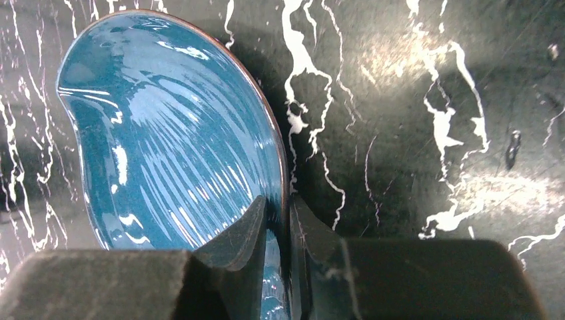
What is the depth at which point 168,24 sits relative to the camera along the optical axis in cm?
13.3

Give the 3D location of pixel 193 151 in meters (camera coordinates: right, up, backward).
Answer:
(-0.051, 0.007, -0.165)

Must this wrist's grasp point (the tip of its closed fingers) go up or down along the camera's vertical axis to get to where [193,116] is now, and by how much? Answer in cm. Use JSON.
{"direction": "up", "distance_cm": 4.3}

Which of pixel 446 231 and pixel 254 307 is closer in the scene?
pixel 254 307

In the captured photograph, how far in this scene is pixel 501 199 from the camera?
0.113 m

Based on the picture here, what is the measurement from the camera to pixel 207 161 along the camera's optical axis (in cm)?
16.3

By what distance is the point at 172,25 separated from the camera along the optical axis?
133mm

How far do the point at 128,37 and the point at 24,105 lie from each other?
19.3 cm

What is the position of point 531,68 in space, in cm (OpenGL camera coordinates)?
(8.7, 3.3, -10.0)

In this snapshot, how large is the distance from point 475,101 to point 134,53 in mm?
162

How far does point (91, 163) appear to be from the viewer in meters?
0.180

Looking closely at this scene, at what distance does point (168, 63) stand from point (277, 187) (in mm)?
88

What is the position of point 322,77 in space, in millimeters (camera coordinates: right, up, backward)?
(18, 40, -134)

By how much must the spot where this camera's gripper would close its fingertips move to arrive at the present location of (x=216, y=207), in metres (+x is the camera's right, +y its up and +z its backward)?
(-0.030, -0.008, -0.018)

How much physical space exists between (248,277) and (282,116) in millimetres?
98

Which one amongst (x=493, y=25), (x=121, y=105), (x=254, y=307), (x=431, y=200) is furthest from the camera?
(x=121, y=105)

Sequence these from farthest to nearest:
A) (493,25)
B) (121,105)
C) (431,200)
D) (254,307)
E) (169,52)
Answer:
(121,105), (169,52), (431,200), (493,25), (254,307)

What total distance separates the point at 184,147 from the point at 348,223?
0.101 meters

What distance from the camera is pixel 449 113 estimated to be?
114 mm

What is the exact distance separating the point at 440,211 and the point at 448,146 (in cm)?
2.9

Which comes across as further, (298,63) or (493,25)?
(298,63)

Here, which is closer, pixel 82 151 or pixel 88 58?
pixel 88 58

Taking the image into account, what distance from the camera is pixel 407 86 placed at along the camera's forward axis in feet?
0.390

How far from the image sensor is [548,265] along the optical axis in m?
0.110

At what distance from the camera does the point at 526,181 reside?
0.108m

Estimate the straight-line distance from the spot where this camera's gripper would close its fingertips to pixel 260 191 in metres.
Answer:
0.005

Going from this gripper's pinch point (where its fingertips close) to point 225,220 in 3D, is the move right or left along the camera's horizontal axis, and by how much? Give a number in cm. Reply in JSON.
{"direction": "left", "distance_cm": 2.5}
